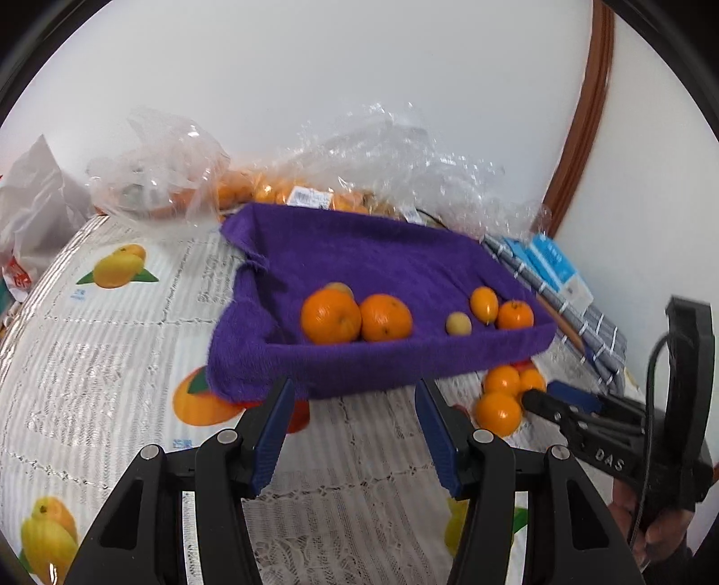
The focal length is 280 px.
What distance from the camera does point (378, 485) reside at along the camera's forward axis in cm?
12.9

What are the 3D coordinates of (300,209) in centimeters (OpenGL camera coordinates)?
(-6.1, 11.5, -28.9)

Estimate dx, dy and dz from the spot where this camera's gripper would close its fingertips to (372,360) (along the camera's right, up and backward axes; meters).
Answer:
(0.010, 0.007, -0.029)

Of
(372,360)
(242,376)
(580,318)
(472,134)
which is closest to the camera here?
(242,376)

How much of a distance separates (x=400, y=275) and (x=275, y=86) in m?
0.359

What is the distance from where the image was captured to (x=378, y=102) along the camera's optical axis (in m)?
0.372

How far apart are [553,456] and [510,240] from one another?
470mm

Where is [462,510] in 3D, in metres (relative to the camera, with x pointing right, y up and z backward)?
(0.063, -0.116, -0.123)

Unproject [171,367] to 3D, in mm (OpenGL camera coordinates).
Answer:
(-116, -35, -144)

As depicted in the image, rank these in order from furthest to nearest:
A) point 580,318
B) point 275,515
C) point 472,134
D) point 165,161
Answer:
point 472,134 > point 580,318 > point 165,161 > point 275,515

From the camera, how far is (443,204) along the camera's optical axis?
46.3 cm

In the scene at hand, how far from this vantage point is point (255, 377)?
0.136 metres

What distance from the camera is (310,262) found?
0.269 metres

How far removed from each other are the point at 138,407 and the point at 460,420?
165mm

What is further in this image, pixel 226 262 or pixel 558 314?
pixel 558 314

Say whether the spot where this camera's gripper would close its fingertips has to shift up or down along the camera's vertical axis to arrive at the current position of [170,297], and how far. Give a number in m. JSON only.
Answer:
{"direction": "up", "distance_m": 0.047}

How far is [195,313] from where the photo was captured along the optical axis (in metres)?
0.182

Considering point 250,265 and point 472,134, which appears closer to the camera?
point 250,265

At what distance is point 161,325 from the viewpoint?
0.163m

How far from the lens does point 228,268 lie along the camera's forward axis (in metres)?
0.233

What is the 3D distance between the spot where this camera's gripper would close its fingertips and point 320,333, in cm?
5.0

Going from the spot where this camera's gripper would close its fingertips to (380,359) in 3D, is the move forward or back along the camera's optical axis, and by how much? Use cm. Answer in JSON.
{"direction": "forward", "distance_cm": 3.1}

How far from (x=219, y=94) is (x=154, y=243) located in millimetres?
275

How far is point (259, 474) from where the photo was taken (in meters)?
0.068

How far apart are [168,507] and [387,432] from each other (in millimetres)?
133

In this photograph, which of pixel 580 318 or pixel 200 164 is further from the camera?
pixel 580 318

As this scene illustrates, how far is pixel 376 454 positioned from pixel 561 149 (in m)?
0.847
